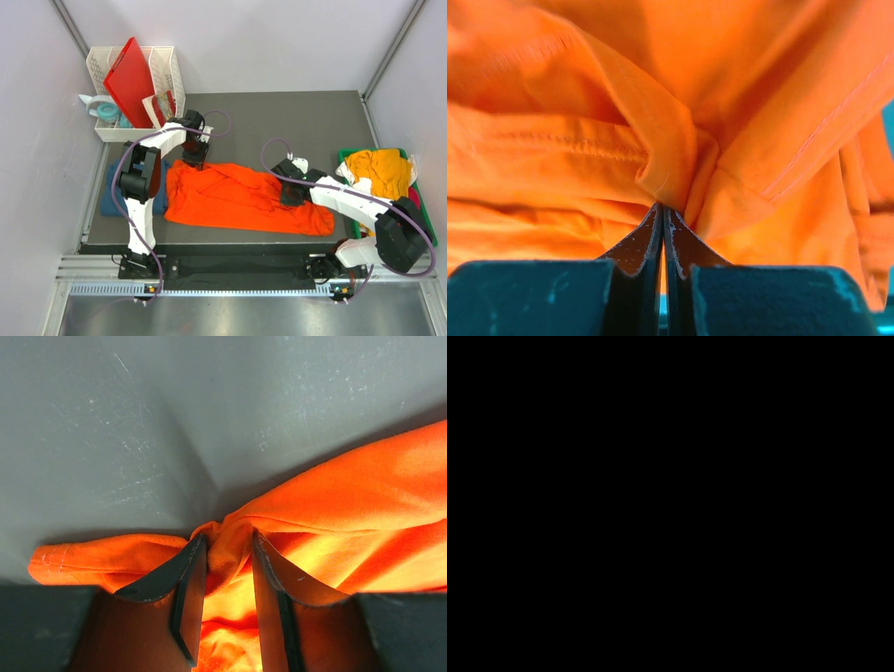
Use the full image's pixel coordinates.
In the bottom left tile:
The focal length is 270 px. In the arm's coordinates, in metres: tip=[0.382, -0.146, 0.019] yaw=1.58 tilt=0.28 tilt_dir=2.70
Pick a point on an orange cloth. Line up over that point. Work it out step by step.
Orange cloth: at (349, 497)
Spot straight below the gripper: (228, 539)
Error right in the picture ~ 0.053 m
Error up in the picture ~ 0.033 m
Picture right, in the arm's axes = (cos(yaw), sin(yaw)) = (cos(1.58), sin(1.58)) = (-0.009, 1.000)
Picture up, in the arm's axes = (-sin(yaw), cos(yaw)) = (-1.000, -0.009)
Move = error right * picture right + error up * picture up = 0.053 * (-0.009, 1.000) + 0.033 * (-1.000, -0.009) = (-0.033, 0.053) m
New position = tip + move = (0.382, -0.146) + (-0.033, 0.053) = (0.349, -0.093) m
Distance to move = sqrt((-0.033)**2 + 0.053**2) = 0.062 m
Lined up already (within 0.02 m)? 0.062 >= 0.02, so no
